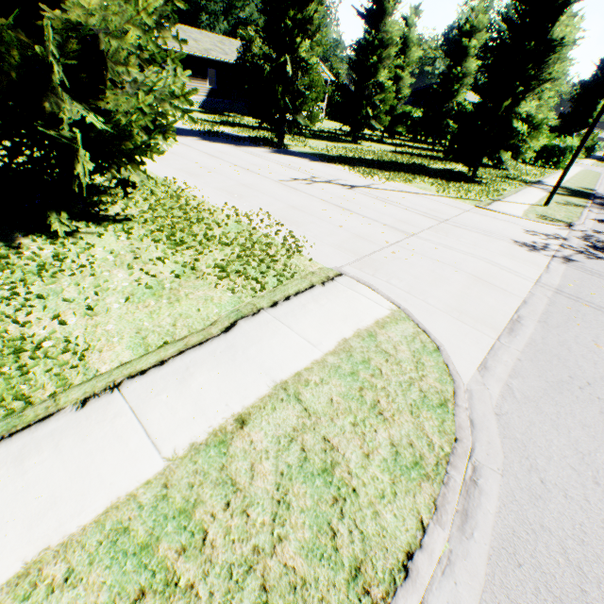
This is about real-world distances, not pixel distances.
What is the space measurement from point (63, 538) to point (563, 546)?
4.15m

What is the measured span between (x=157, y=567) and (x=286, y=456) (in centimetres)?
124

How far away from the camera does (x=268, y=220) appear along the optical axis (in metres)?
8.25

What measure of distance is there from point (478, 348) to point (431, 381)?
1.43 m

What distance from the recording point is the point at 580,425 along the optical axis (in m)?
3.86

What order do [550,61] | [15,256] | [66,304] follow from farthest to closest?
[550,61] → [15,256] → [66,304]

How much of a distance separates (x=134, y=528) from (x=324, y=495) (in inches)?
59.9

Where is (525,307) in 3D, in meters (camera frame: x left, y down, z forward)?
(-4.58, 0.11, 6.20)

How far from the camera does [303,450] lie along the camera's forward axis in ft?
9.82

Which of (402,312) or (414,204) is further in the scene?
(414,204)

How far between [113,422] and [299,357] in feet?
7.07

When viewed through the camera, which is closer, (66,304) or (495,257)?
(66,304)

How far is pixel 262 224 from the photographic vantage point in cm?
777

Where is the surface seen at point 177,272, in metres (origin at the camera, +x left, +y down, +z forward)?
(2.26, -0.54, 5.50)

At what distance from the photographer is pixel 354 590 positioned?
2193 millimetres

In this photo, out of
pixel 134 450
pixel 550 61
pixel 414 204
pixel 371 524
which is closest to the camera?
pixel 371 524

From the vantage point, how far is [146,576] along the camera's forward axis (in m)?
2.10

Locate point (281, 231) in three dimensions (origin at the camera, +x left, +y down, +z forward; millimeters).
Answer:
(519, -1800, 7730)

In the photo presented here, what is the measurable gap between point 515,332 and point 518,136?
1579cm

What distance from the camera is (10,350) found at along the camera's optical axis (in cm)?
356

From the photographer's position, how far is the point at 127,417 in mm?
3025

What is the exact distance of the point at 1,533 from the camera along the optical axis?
2.18m

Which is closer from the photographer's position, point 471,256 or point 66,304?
point 66,304
